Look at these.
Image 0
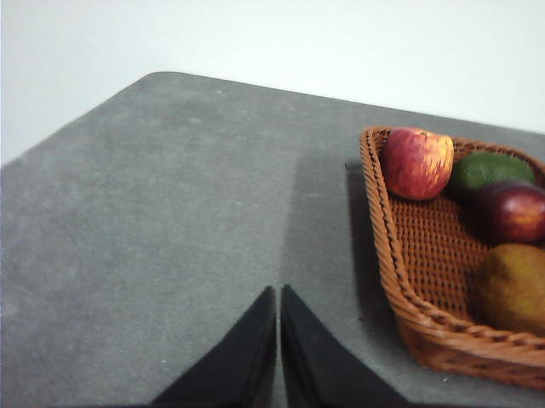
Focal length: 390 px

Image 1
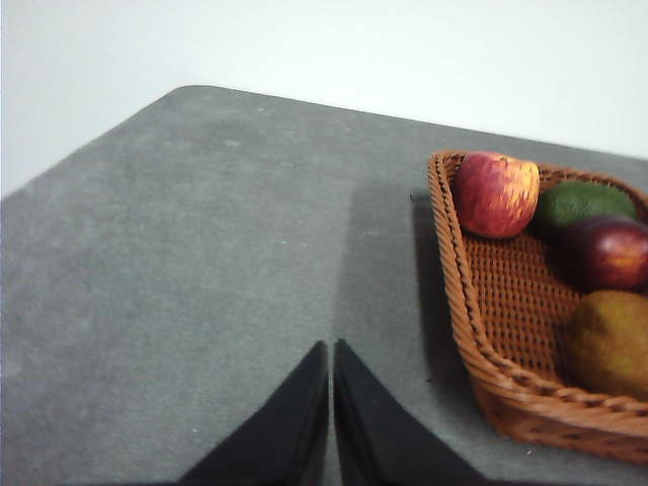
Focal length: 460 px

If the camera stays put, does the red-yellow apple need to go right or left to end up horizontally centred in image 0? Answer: left
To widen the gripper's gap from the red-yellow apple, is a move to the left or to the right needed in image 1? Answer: left
